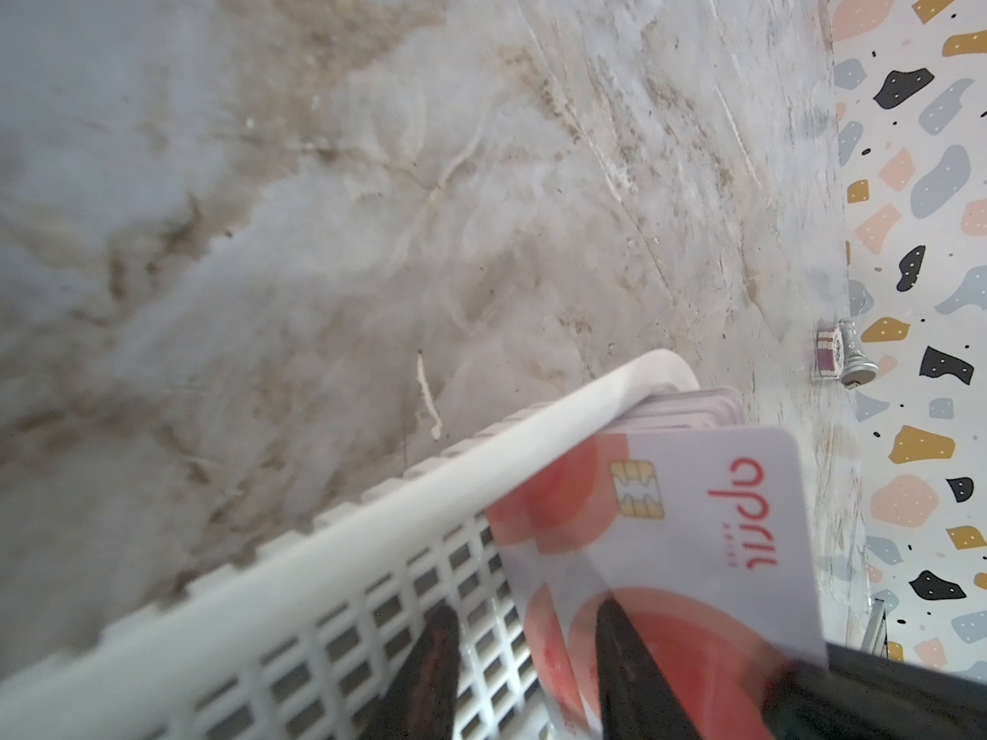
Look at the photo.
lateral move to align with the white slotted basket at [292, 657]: Left 4.1 cm.
